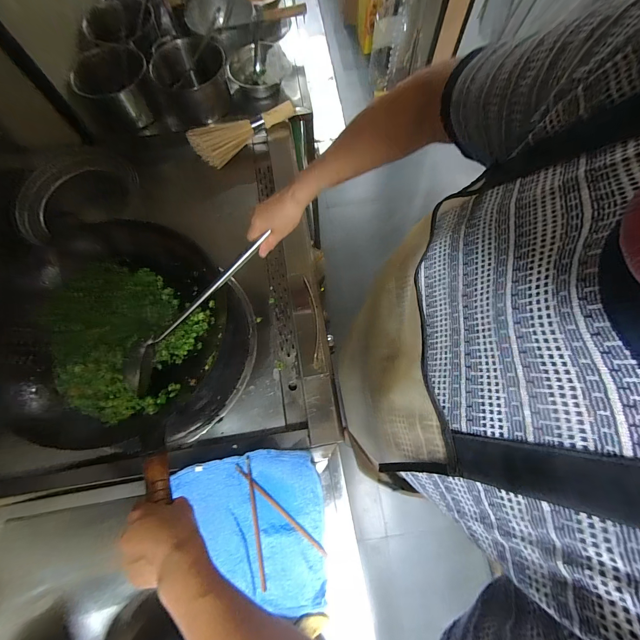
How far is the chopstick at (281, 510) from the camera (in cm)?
58.0
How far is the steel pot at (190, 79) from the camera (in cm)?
84.3
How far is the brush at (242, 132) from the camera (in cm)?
85.8
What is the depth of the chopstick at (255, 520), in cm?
57.1
